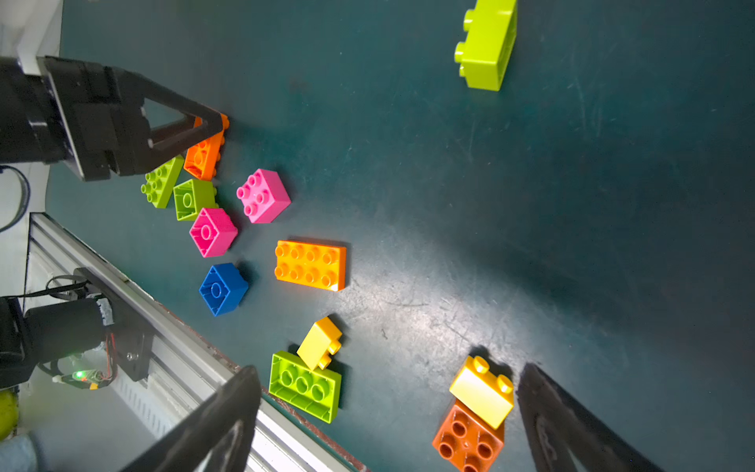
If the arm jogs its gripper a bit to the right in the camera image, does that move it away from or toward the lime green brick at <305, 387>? away from
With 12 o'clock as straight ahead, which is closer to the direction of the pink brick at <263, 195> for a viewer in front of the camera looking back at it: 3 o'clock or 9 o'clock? 3 o'clock
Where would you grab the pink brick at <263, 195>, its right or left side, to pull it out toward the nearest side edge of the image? left
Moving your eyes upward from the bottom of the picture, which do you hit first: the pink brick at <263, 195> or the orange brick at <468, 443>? the orange brick
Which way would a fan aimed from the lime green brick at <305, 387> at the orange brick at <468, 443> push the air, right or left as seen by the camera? right
